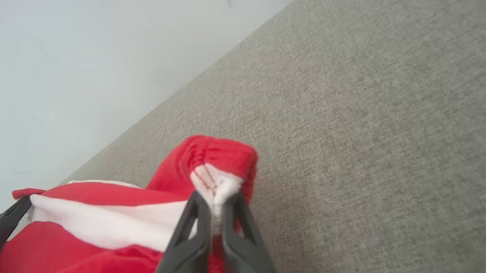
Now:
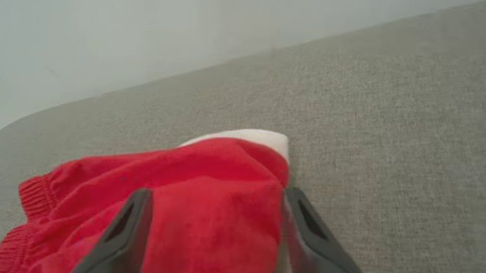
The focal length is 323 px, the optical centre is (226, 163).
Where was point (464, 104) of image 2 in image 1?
[274, 95]
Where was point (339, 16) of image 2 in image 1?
[234, 29]
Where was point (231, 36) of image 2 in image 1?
[158, 83]
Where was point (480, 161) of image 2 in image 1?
[278, 146]
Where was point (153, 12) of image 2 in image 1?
[86, 92]
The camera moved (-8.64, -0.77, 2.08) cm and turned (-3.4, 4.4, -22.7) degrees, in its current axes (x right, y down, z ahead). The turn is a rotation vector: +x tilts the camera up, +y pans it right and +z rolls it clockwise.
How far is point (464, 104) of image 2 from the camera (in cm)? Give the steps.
Same point in image 1: (274, 95)
Lens distortion: small
With the camera's turn undone = (274, 95) rotated by (3.4, -4.4, 22.7) degrees = (276, 95)
Parallax in x = 276 − 464 = -188 px
Pixels from centre = 276 − 226 = 50 px
Depth = (focal length × move right − pixels from centre × move ahead) / parallax = (323 × (-8.64) − 50 × 2.08) / (-188) = (-2790.72 − 104) / (-188) = -2894.72 / (-188) = 15.4 cm
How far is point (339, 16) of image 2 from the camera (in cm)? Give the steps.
Same point in image 1: (234, 29)
Lens distortion: small
With the camera's turn undone = (234, 29) rotated by (3.4, -4.4, 22.7) degrees = (266, 16)
Parallax in x = 266 − 339 = -73 px
Pixels from centre = 266 − 226 = 40 px
Depth = (focal length × move right − pixels from centre × move ahead) / parallax = (323 × (-8.64) − 40 × 2.08) / (-73) = (-2790.72 − 83.2) / (-73) = -2873.92 / (-73) = 39.4 cm
